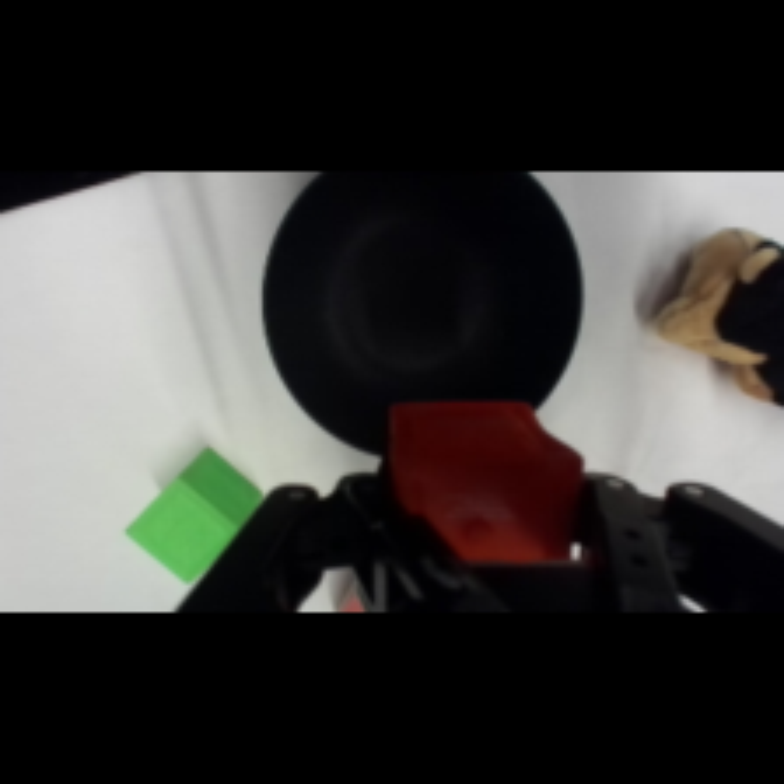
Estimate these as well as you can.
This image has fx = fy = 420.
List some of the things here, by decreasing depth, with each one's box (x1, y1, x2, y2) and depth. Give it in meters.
- black bowl: [262, 172, 581, 455]; 0.284 m
- green cube: [126, 452, 262, 584]; 0.271 m
- brown plush toy: [658, 231, 784, 406]; 0.229 m

